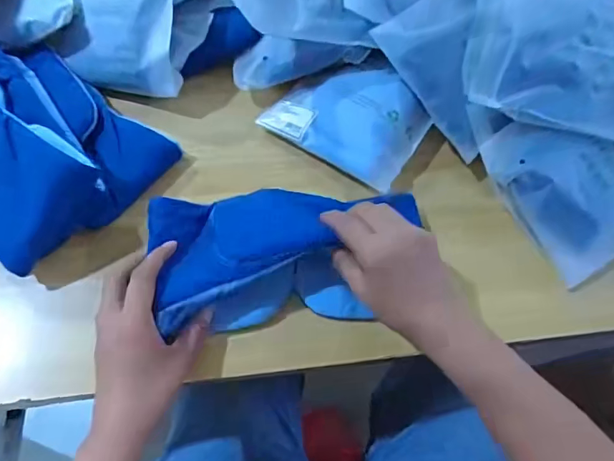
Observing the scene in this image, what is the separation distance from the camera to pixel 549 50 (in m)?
0.395

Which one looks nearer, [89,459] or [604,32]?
[89,459]

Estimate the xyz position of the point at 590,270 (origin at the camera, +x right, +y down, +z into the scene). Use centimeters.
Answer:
(27.7, 4.0, 41.3)

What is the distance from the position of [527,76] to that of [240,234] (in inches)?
12.02

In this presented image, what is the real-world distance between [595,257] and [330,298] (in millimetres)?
267

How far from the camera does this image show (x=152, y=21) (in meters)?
0.447

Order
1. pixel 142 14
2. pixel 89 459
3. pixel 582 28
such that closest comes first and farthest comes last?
pixel 89 459
pixel 582 28
pixel 142 14

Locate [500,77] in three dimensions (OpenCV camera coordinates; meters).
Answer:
(0.182, -0.144, 0.399)

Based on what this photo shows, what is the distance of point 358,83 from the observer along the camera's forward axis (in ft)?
1.540

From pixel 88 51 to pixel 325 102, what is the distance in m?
0.265

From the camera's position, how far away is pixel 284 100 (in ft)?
1.564

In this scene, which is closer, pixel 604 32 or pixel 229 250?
pixel 229 250

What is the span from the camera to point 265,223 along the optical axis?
0.375 meters

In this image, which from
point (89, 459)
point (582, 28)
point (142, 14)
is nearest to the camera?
point (89, 459)

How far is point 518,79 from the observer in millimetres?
399

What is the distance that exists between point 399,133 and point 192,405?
37.5 centimetres

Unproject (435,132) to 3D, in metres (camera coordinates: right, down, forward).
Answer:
(0.141, -0.108, 0.466)

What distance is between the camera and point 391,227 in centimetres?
33.1

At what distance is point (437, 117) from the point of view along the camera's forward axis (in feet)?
1.467

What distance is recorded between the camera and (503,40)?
392 mm

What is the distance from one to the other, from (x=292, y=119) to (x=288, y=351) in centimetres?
26.3

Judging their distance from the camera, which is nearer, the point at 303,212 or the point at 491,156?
the point at 303,212

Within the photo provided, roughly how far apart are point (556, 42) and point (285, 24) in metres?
0.262
